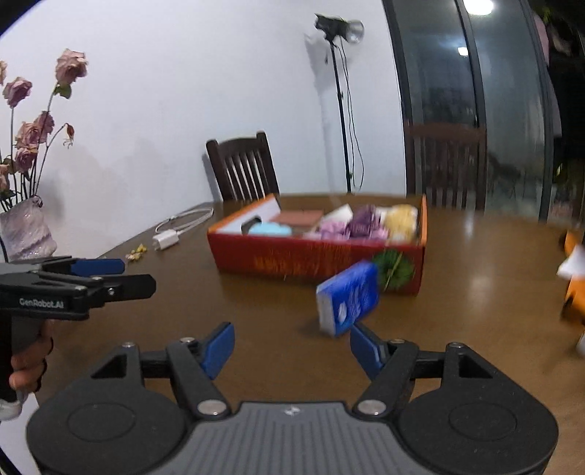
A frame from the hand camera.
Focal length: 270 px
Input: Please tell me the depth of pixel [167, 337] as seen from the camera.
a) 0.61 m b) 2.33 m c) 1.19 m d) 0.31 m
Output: d
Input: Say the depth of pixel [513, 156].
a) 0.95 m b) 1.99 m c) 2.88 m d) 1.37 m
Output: d
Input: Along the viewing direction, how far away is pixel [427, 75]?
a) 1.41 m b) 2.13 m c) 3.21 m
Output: a
